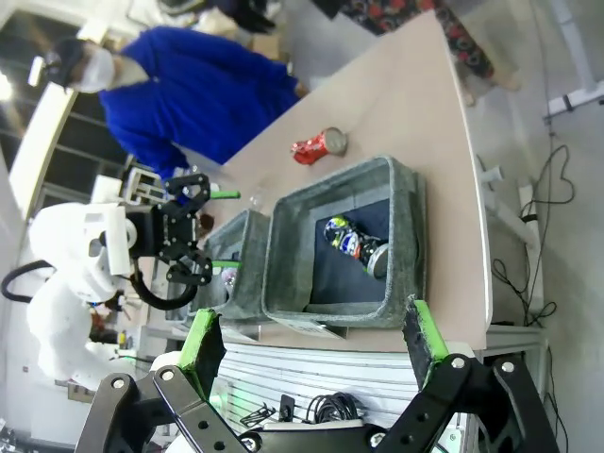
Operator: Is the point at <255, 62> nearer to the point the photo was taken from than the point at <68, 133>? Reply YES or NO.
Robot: YES
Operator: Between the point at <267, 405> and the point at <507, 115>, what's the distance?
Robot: 145.8 cm
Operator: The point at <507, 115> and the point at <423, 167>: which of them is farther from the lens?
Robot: the point at <507, 115>
